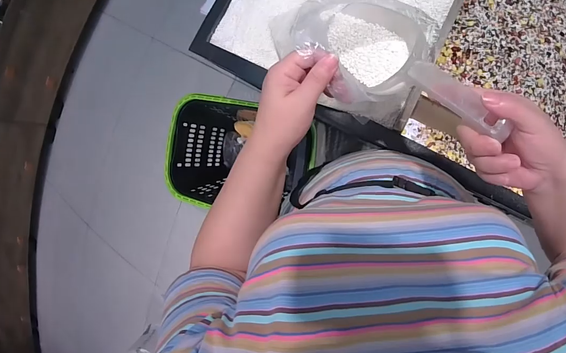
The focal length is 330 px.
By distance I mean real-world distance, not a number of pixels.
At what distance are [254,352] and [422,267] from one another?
0.455 feet

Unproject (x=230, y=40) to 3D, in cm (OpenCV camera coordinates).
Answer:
(-10.3, -24.1, 55.6)

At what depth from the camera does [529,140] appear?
0.659ft

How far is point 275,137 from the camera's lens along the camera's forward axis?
304 mm

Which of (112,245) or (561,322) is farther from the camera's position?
(112,245)

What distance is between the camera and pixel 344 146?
4.255 ft

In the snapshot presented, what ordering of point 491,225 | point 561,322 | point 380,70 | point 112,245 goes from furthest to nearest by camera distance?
point 112,245 → point 380,70 → point 491,225 → point 561,322

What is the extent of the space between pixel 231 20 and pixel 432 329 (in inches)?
22.55

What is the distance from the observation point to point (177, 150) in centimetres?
113.9

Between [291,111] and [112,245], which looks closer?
[291,111]

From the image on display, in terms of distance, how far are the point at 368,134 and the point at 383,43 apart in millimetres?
190

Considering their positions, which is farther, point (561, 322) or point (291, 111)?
point (291, 111)

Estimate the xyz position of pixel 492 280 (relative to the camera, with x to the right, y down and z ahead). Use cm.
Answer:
(15.2, 8.6, 20.2)

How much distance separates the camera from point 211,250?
368 millimetres

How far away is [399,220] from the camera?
0.27 meters

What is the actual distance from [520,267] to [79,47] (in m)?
2.16

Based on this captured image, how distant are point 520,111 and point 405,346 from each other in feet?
0.62

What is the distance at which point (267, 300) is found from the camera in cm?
23.7

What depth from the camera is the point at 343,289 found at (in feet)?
0.74

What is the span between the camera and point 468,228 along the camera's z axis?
0.24 metres

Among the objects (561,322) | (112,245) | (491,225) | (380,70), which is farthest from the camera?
(112,245)

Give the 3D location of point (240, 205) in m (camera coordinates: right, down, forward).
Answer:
(-0.045, 0.030, 0.338)

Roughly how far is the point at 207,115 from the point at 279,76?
974 millimetres
